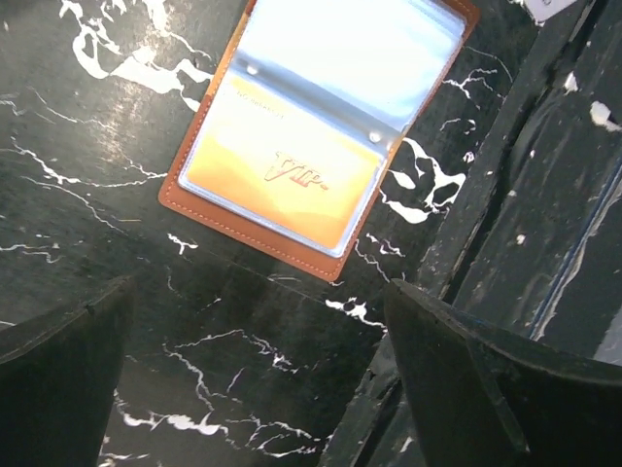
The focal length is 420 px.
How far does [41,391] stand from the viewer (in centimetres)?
8.2

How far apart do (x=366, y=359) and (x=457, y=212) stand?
103 mm

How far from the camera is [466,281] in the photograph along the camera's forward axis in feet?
0.895

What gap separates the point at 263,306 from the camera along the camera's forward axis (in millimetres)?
231

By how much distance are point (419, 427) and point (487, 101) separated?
0.197 metres

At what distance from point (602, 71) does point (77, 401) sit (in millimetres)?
326

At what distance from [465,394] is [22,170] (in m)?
0.201

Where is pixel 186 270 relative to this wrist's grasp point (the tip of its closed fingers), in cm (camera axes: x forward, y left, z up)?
(6.6, 4.6, 0.0)

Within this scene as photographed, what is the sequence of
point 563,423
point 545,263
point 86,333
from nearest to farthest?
point 563,423 < point 86,333 < point 545,263

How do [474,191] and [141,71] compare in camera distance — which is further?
[474,191]

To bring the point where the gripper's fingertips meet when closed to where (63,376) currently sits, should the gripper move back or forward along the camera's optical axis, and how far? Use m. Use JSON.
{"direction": "back", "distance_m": 0.056}

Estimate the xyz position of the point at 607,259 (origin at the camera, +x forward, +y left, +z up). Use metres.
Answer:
(0.298, -0.194, -0.017)

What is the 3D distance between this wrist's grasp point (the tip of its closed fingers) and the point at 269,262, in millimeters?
79

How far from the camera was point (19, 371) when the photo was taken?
0.074 metres

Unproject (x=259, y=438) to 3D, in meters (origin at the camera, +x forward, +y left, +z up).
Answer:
(0.243, 0.031, -0.120)

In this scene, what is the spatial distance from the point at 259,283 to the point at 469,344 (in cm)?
14.8

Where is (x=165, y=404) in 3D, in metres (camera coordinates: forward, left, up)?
(0.222, 0.080, -0.094)

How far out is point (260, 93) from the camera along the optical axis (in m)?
0.200

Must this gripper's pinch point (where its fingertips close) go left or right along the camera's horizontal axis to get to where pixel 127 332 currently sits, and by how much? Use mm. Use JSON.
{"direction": "left", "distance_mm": 45}

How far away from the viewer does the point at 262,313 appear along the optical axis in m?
0.231

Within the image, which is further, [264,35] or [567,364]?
[264,35]

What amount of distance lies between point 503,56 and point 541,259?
0.418 feet

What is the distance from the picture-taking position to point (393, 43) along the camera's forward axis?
206mm

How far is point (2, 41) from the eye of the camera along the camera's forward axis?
0.172 m

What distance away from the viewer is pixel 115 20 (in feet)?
0.608

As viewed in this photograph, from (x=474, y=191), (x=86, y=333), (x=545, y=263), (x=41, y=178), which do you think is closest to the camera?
(x=86, y=333)

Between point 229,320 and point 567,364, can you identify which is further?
point 229,320
